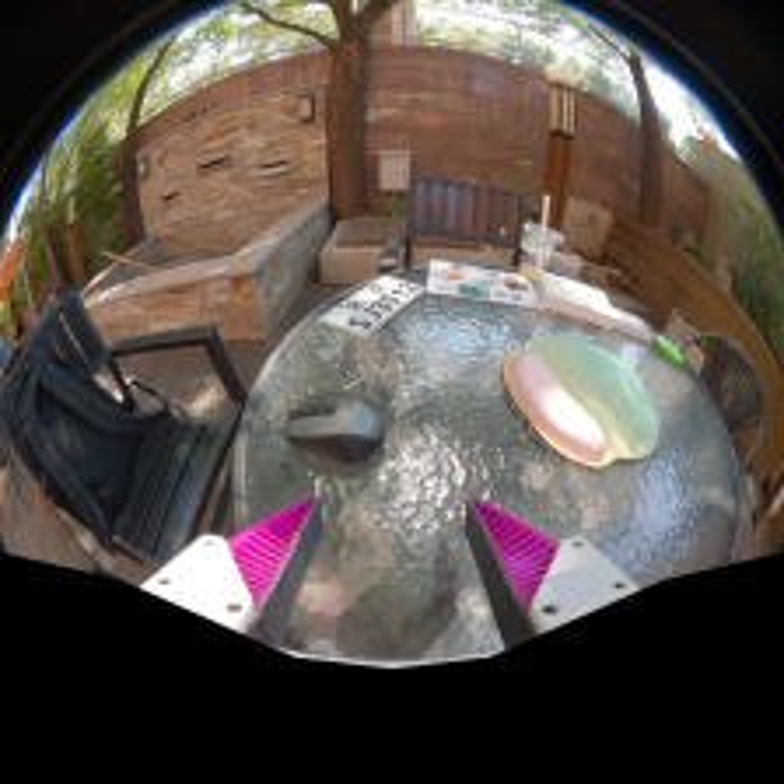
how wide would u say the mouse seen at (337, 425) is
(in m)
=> About 0.057 m across.
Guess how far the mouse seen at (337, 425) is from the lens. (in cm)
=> The depth is 25.8 cm.
